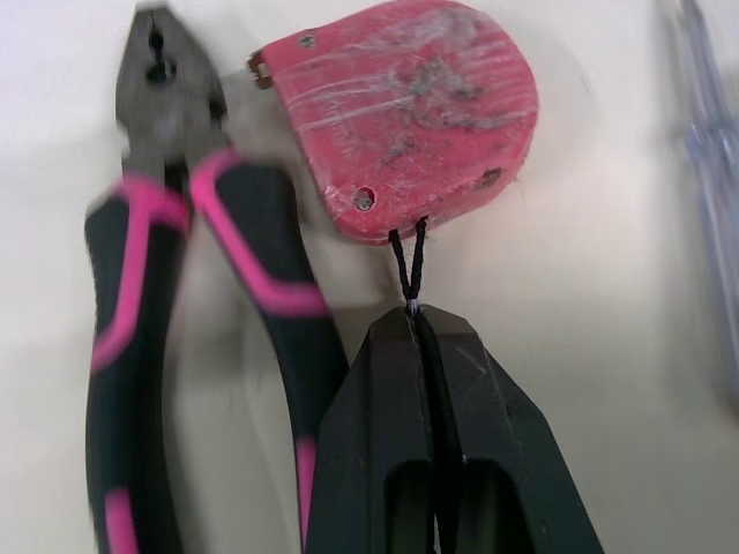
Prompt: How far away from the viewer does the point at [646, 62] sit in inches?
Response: 4.5

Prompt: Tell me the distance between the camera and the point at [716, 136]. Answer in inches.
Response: 4.2

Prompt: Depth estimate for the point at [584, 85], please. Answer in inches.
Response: 4.5

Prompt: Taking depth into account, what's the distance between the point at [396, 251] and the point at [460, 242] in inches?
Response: 0.6

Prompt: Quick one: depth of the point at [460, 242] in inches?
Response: 4.2

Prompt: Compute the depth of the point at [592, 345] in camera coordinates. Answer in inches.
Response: 3.8

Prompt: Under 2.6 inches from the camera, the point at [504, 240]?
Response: no

